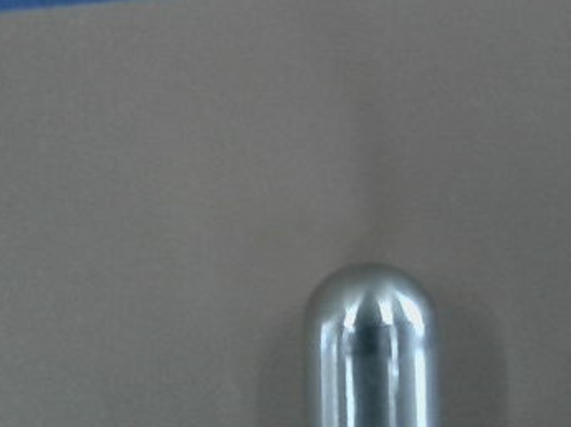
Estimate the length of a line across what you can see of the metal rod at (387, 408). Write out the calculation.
Actual size ≈ 2.5 cm
Edge pixels: (308, 408), (437, 408)
Apparent size = 437 - 308 = 129 px
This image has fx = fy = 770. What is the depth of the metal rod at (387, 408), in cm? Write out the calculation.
Distance from the camera = focal length · actual size / apparent size = 770 · 2.5 / 129 = 14.9 cm
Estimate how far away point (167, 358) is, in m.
0.156
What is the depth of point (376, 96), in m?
0.151
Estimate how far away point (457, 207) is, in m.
0.153
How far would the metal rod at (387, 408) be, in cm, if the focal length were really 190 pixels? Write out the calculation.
Distance from the camera = focal length · actual size / apparent size = 190 · 2.5 / 129 = 3.7 cm
